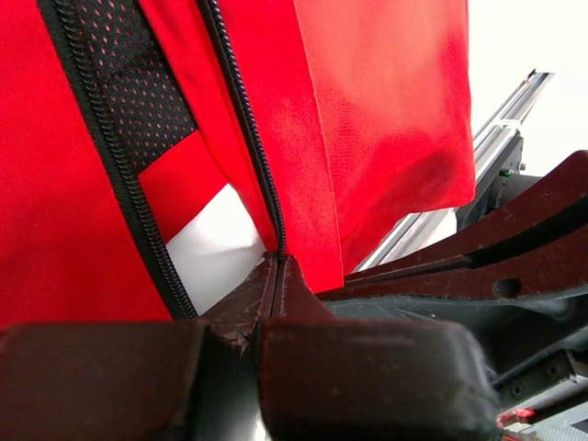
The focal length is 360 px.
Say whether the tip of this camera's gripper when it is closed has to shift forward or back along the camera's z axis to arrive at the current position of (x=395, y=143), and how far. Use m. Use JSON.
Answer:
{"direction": "forward", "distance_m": 0.029}

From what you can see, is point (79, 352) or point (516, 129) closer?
point (79, 352)

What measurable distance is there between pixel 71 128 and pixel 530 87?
0.59 m

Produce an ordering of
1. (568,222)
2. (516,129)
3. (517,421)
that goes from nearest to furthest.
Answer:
(568,222)
(517,421)
(516,129)

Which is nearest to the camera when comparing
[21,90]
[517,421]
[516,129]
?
[21,90]

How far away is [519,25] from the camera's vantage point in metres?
0.36

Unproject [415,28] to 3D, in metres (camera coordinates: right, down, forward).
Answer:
(0.058, -0.093, 0.169)

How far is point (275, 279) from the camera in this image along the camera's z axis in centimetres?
11.5

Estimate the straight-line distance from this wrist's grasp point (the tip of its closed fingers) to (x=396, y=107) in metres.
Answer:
0.10

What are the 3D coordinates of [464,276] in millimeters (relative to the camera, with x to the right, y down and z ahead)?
(64, 20, 135)

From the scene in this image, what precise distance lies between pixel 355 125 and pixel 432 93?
0.06 meters

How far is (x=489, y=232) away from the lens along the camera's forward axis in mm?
141

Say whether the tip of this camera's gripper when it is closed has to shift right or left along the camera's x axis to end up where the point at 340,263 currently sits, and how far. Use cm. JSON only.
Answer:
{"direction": "right", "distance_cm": 2.6}

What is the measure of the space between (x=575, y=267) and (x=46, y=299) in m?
0.15

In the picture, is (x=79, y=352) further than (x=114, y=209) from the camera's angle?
No

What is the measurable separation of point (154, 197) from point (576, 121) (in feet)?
2.17

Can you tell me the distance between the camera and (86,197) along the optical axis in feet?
0.31

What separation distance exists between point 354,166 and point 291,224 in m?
0.05

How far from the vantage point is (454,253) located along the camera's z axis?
0.473 ft

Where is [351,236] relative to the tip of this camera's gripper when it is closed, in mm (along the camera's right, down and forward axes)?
(36, -10, 36)

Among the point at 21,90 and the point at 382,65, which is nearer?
the point at 21,90

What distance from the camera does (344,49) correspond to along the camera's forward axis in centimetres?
14.3

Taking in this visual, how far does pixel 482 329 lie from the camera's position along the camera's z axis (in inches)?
5.81

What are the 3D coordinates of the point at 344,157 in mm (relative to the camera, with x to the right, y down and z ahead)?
(22, -29, 159)

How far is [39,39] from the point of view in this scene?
0.08m

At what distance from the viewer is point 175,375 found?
3.3 cm

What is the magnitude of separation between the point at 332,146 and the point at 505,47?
0.30 m
